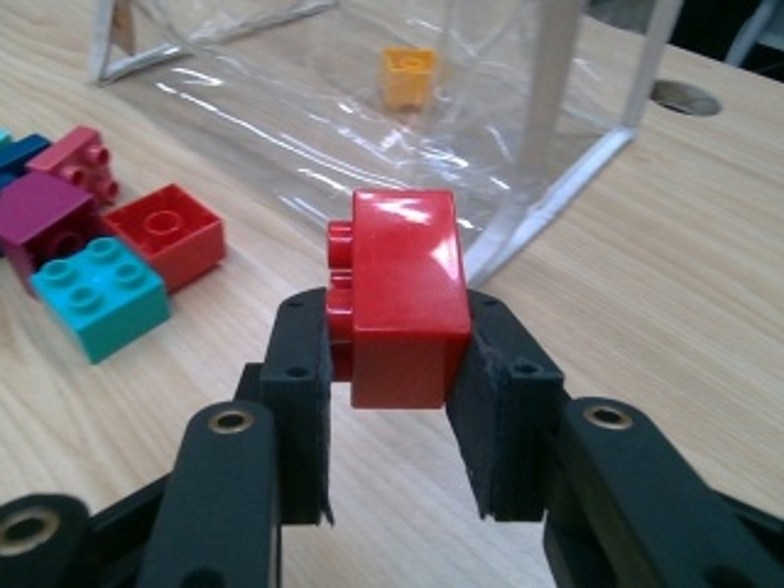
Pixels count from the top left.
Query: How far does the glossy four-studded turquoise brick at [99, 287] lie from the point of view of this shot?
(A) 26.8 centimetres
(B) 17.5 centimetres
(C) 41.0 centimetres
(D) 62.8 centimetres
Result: B
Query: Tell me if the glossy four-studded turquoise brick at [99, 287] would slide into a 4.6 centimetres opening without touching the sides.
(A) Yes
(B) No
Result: A
